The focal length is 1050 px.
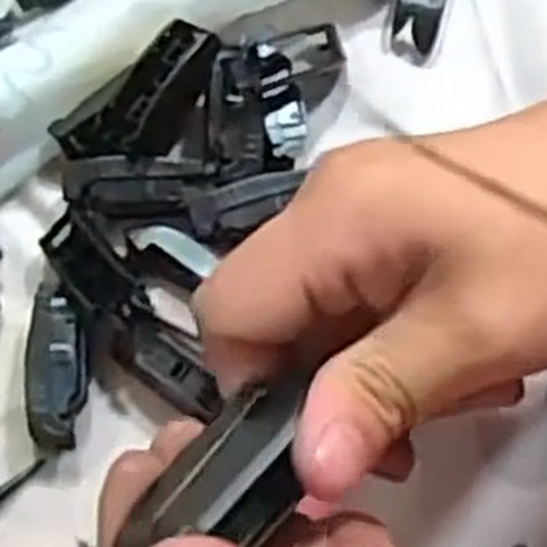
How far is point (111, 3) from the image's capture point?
34.4 cm

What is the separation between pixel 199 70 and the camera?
0.350 metres

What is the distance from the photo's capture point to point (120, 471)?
8.83 inches

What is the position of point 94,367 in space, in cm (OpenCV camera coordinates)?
(-5.7, 2.9, 33.4)

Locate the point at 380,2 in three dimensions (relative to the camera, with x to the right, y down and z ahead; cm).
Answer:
(3.8, -9.7, 37.0)

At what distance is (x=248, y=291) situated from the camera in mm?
222

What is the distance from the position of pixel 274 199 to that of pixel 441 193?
0.120 metres

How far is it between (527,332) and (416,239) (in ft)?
0.093

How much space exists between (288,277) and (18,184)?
0.160m

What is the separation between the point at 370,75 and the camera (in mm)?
364

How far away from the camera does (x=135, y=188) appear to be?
1.105 ft

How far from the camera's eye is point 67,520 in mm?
324

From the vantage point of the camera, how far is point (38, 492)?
32.5 centimetres

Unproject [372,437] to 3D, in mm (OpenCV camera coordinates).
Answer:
(20, 33, 218)

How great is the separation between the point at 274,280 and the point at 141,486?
0.050 m

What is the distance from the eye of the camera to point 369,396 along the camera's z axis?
0.220m
